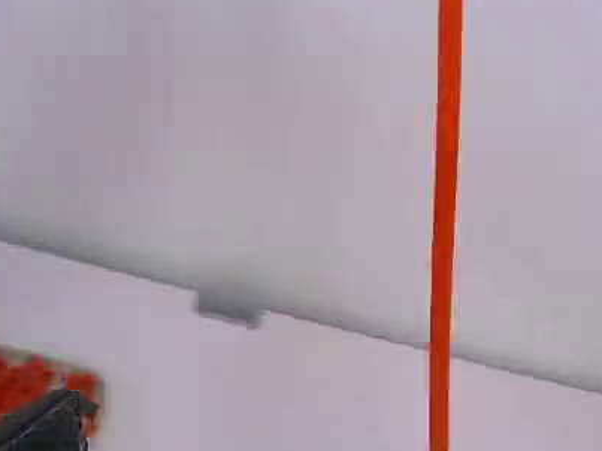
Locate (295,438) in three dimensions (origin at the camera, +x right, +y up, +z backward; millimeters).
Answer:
(-4, -175, -491)

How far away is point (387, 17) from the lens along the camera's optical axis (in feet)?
1.58

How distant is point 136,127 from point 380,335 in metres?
0.33

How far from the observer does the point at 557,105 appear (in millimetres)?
512

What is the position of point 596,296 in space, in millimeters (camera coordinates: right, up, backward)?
(327, -79, -617)

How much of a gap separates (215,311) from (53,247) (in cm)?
17.4

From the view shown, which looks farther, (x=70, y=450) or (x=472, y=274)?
(x=472, y=274)

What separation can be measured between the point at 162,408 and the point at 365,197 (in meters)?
0.26

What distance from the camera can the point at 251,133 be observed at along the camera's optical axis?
0.54 m

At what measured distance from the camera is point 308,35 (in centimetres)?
49.2

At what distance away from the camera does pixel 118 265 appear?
617 millimetres

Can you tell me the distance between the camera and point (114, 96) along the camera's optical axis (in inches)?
20.78

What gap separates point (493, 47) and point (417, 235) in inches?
7.76

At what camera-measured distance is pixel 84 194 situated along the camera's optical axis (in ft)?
1.90

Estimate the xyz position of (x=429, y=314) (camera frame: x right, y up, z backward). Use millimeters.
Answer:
(141, -97, -634)

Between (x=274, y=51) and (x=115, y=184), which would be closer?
(x=274, y=51)

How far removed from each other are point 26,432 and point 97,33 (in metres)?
0.47

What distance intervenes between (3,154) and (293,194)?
265mm

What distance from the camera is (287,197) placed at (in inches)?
22.44

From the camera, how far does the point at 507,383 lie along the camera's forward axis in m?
0.62

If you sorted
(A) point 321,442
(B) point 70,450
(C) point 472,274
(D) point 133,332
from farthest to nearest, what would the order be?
(C) point 472,274, (D) point 133,332, (A) point 321,442, (B) point 70,450

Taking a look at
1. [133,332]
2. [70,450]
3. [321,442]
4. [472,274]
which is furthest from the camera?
[472,274]

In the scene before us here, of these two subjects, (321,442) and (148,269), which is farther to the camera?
(148,269)
